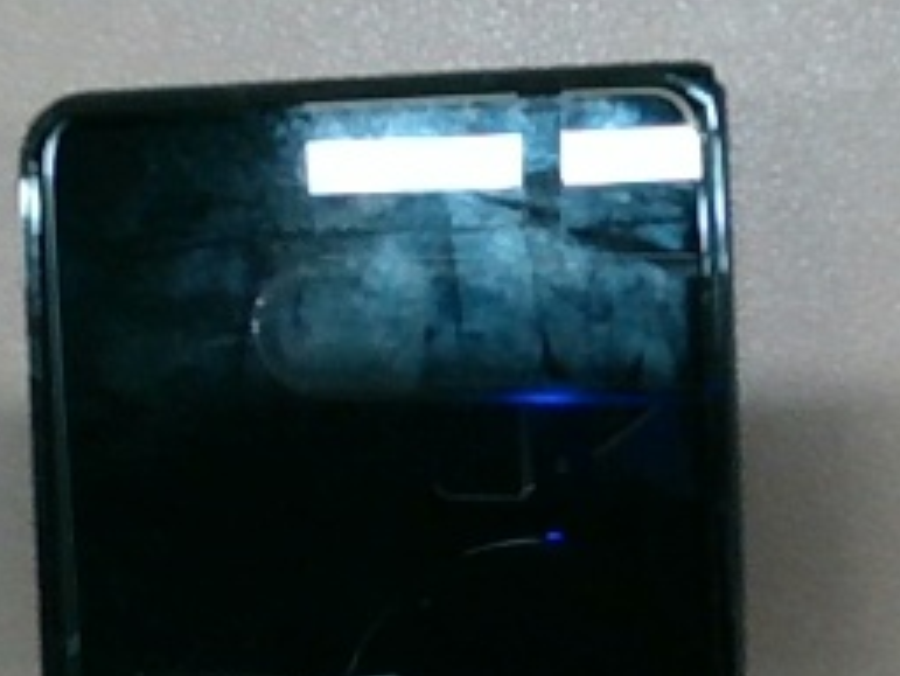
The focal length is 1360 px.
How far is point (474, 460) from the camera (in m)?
0.130
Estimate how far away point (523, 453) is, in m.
0.129
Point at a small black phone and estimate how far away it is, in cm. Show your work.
Pixel: (383, 376)
Edges: (45, 639), (738, 615)
Apparent size = √((738 - 45)² + (639 - 615)²) = 693 px
Real size ≈ 6.8 cm
Distance = focal length × real size / apparent size = 1360 × 6.8 / 693 = 13.3 cm
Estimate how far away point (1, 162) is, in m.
0.146
